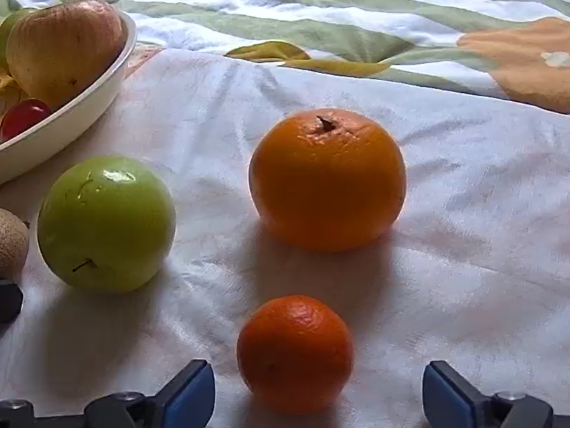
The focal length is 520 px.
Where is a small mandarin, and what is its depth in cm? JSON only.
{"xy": [295, 352], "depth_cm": 14.8}
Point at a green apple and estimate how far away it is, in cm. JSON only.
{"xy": [105, 223], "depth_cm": 17.2}
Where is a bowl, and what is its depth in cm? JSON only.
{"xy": [14, 160], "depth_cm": 22.9}
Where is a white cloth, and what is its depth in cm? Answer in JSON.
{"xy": [484, 307], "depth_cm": 18.6}
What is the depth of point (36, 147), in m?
0.235
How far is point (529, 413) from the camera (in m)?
0.085
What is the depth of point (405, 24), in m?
0.730
